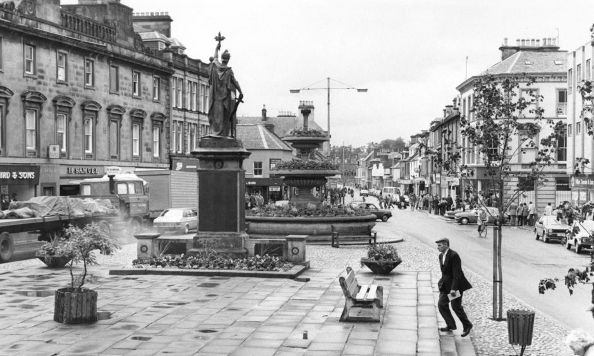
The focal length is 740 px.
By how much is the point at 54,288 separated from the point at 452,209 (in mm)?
44421

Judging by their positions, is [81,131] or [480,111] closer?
[480,111]

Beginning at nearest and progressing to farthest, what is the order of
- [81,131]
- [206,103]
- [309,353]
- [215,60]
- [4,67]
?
[309,353], [215,60], [4,67], [81,131], [206,103]

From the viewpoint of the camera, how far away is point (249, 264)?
720 inches

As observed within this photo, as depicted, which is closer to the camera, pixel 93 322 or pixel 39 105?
pixel 93 322

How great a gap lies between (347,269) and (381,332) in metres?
1.94

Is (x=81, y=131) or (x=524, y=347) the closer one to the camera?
(x=524, y=347)

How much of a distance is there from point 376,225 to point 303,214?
13.8 meters

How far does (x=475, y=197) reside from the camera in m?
14.5

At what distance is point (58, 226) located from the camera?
26.1 meters

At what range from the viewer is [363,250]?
27.1m

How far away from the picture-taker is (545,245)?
32188 millimetres

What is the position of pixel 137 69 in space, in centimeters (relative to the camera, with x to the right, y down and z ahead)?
(-1088, -743, 5059)

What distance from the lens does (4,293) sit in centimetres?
1554

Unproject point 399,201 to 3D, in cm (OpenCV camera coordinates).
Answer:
(1095, 246, 7912)

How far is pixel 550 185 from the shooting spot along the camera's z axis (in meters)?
58.8

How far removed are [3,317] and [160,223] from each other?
20625mm

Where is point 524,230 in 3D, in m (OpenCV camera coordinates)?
(13.02, 2.99, 42.53)

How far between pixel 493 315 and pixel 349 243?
15417mm

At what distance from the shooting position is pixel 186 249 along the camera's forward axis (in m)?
19.8

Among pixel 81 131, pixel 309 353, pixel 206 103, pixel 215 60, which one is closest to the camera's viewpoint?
pixel 309 353

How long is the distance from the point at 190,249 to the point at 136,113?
32.4 m

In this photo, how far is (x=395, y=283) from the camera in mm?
17531
